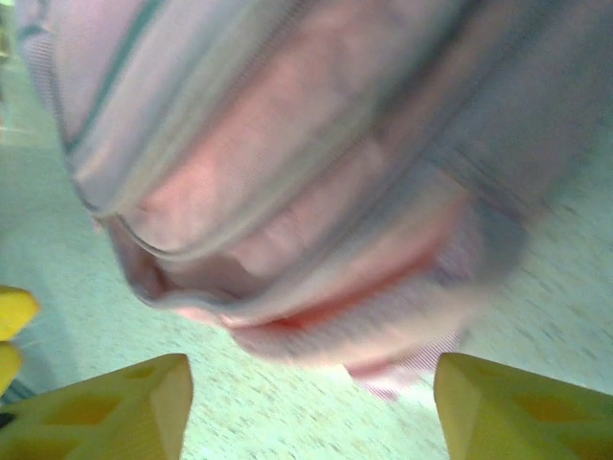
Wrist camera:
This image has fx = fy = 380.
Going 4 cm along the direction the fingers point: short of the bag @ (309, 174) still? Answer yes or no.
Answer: Yes
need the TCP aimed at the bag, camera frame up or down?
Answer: Up
